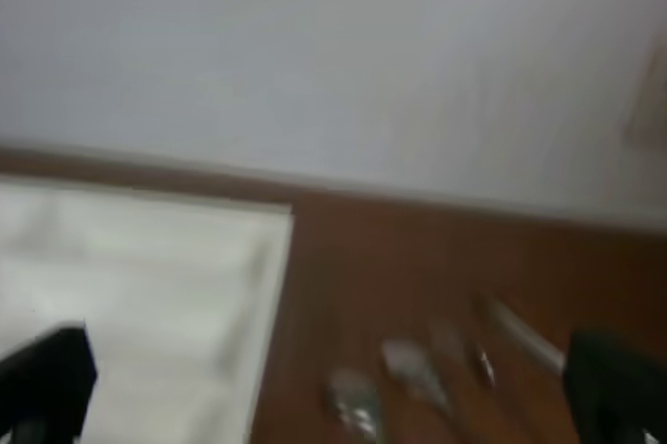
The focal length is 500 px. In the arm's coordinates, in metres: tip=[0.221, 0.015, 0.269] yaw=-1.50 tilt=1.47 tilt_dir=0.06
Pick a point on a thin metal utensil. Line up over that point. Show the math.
Thin metal utensil: at (352, 393)
Where the gripper would land: below the picture
Error right in the picture ≈ 0.052 m
Error up in the picture ≈ 0.192 m
Picture right, in the arm's axes = (cos(yaw), sin(yaw)) = (cos(-1.50), sin(-1.50)) = (0.071, -0.997)
Picture up, in the arm's axes = (-sin(yaw), cos(yaw)) = (0.997, 0.071)
Move = error right × picture right + error up × picture up = 0.052 × (0.071, -0.997) + 0.192 × (0.997, 0.071) = (0.195, -0.038) m
New position = tip + move = (0.221, 0.015) + (0.195, -0.038) = (0.416, -0.023) m
Distance to move = √(0.195² + (-0.038)²) = 0.199 m
Lined up before moving (within 0.02 m)? 0.199 ≥ 0.02, so no
